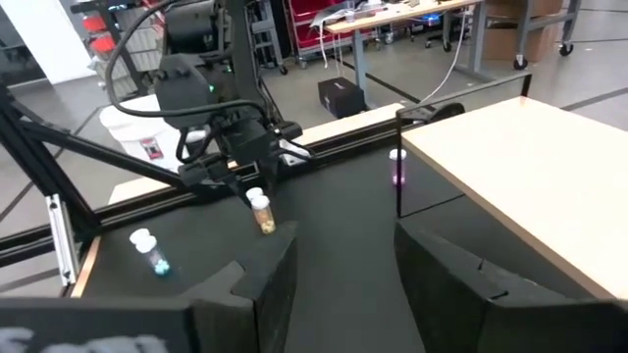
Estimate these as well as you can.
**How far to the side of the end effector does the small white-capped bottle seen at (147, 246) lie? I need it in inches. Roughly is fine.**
Just about 10 inches left.

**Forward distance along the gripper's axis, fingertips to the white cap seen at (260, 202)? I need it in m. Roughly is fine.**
Around 0.35 metres to go.

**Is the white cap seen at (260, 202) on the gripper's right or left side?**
Looks like left.

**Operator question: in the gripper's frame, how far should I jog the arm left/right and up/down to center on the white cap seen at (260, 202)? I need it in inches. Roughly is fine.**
The gripper should go 4 inches left and 6 inches down.

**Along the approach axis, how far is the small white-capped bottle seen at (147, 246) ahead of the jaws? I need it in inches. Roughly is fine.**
Still 11 inches.

